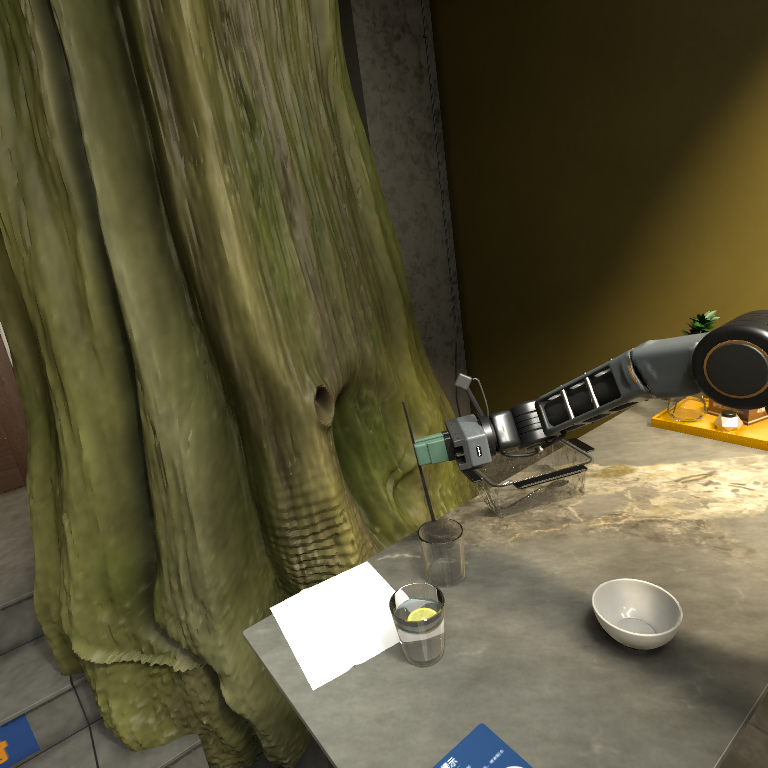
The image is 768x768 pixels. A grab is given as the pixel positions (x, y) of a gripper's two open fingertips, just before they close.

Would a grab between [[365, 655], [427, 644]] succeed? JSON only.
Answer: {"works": false, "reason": "finger_hits_object"}

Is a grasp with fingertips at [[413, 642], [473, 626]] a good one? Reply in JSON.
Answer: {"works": false, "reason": "finger_hits_object"}

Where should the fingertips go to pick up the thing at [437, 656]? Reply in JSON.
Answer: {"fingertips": [[391, 637], [452, 626]]}

